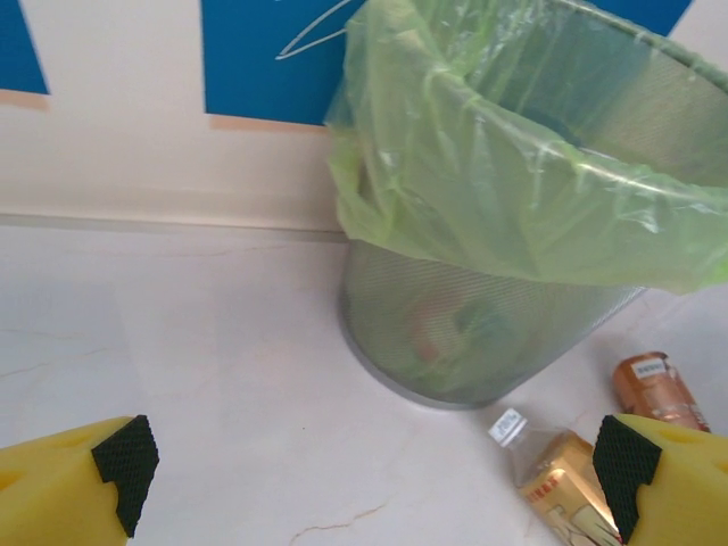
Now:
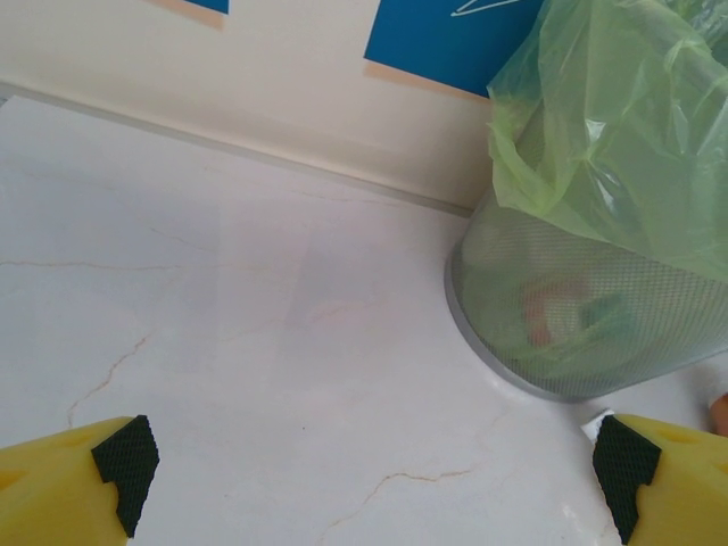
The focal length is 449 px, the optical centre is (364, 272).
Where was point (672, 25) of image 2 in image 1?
[421, 56]
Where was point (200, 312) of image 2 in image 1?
[74, 408]
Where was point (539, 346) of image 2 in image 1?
[426, 364]
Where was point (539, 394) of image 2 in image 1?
[446, 406]
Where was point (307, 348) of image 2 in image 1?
[197, 419]
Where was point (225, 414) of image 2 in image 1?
hidden
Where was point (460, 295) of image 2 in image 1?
[350, 326]
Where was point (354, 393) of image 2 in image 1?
[253, 453]
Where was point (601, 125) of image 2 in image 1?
[394, 154]
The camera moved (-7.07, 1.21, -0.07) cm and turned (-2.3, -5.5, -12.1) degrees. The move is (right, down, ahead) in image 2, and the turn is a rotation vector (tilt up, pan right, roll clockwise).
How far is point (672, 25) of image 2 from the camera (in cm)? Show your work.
Match in image 1: (421, 56)
Lens distortion: small
Without the rotation = (421, 56) rotated by (2.3, 5.5, 12.1) degrees = (515, 51)
Shift in x = 515 - 672 = -157 px
Pixels from centre = 515 - 364 = 151 px
Depth = (focal length * move right - pixels from centre * move ahead) / shift = (449 * (-7.07) - 151 * (-0.07)) / (-157) = (-3174.43 - (-10.57)) / (-157) = -3163.86 / (-157) = 20.2 cm
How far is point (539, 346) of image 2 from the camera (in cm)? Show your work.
Match in image 1: (426, 364)
Lens distortion: small
Without the rotation = (426, 364) rotated by (2.3, 5.5, 12.1) degrees = (451, 362)
Shift in x = 451 - 539 = -88 px
Pixels from centre = 451 - 364 = 87 px
Depth = (focal length * move right - pixels from centre * move ahead) / shift = (449 * (-7.07) - 87 * (-0.07)) / (-88) = (-3174.43 - (-6.09)) / (-88) = -3168.34 / (-88) = 36.0 cm
